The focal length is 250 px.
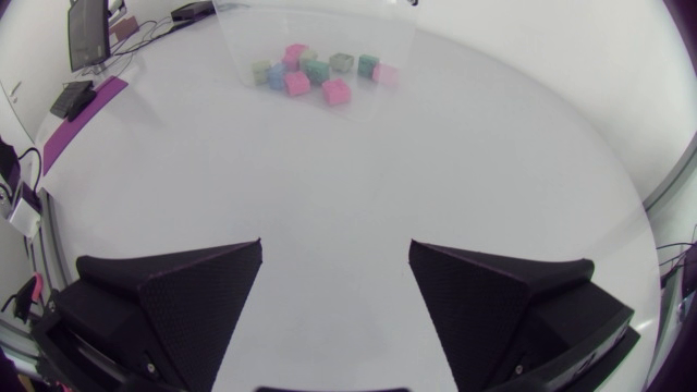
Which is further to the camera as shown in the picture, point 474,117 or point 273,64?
point 474,117

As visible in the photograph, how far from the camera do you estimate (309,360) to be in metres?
0.158

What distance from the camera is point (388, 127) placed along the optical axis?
30.7 cm

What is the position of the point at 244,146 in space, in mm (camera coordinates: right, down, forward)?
(-116, -46, 287)

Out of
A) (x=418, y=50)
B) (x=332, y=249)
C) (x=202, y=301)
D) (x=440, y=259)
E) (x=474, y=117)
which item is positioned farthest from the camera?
(x=418, y=50)

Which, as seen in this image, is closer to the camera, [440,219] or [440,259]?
[440,259]

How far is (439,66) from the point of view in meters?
0.423

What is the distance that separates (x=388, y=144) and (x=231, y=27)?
0.878 ft

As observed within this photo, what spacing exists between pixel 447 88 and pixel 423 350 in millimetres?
384

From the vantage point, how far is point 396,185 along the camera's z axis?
255 mm

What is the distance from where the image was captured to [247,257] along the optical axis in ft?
0.290

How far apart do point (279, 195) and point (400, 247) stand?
12.9 cm

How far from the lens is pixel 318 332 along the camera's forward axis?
0.172 m

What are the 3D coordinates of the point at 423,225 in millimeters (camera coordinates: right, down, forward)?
(82, 41, 228)

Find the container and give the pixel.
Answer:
(316, 32)

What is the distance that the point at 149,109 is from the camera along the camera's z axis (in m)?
0.351

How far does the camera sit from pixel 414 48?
46.8cm

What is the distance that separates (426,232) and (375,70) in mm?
172
